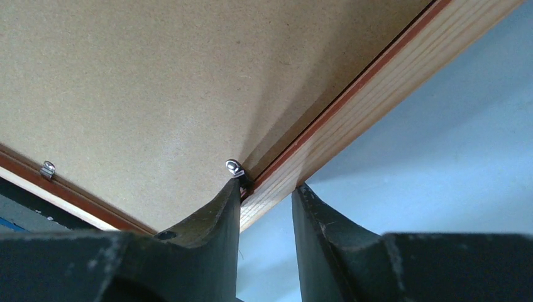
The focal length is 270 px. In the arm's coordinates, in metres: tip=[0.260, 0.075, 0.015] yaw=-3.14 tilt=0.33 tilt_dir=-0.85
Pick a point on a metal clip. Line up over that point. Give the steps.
Metal clip: pixel (234, 167)
Spot straight below the gripper: (267, 183)
Gap right in the picture: about -0.016 m
Gap up in the picture: about 0.012 m
Picture right, in the arm's axes = (cos(yaw), sin(yaw)) = (cos(-3.14), sin(-3.14)) = (-1.000, -0.002)
Picture up, in the arm's axes = (-sin(yaw), cos(yaw)) = (0.002, -1.000)
Move = gap right * picture right + gap up * picture up = -0.016 * (-1.000, -0.002) + 0.012 * (0.002, -1.000) = (0.016, -0.012) m
Target = tip + move = (0.260, 0.075) + (0.016, -0.012) = (0.276, 0.063) m
Distance to move = sqrt(0.016^2 + (-0.012)^2) = 0.02000 m
Lined up before the move (within 0.02 m)? 0.02000 >= 0.02, so no
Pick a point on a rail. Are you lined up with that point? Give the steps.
Rail: pixel (378, 75)
Spot straight below the gripper: (267, 183)
Gap right in the picture: about 0.041 m
Gap up in the picture: about 0.070 m
Picture right, in the arm's axes = (cos(yaw), sin(yaw)) = (cos(-3.14), sin(-3.14)) = (-1.000, -0.002)
Picture up, in the arm's axes = (-sin(yaw), cos(yaw)) = (0.002, -1.000)
Move = gap right * picture right + gap up * picture up = 0.041 * (-1.000, -0.002) + 0.070 * (0.002, -1.000) = (-0.041, -0.070) m
Target = tip + move = (0.260, 0.075) + (-0.041, -0.070) = (0.219, 0.005) m
Distance to move = sqrt((-0.041)^2 + (-0.070)^2) = 0.081 m
Lined up (within 0.02 m)? 0.081 >= 0.02, so no
